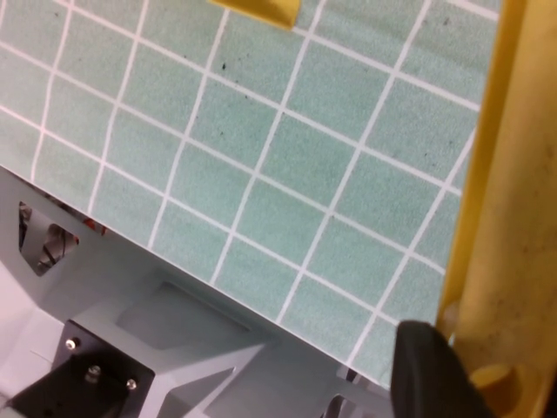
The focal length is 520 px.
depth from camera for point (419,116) Approx. 26.8 cm
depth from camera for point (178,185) Approx. 32.2 cm
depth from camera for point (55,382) Approx. 33.2 cm
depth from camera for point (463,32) Approx. 25.3 cm
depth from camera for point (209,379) Approx. 44.0 cm
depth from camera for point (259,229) Approx. 31.2 cm
